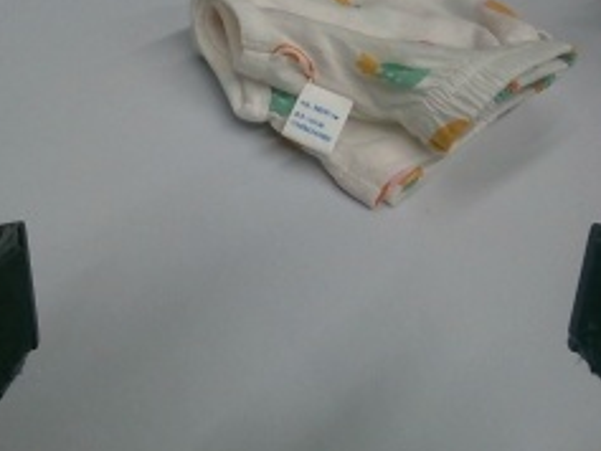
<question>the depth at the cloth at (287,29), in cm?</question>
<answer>Its depth is about 22.2 centimetres.</answer>
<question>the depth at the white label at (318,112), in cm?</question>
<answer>Its depth is about 21.6 centimetres.</answer>
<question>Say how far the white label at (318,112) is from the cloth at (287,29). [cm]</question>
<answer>About 3.7 centimetres, straight-line.</answer>
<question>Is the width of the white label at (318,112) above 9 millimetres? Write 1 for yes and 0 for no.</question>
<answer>1</answer>
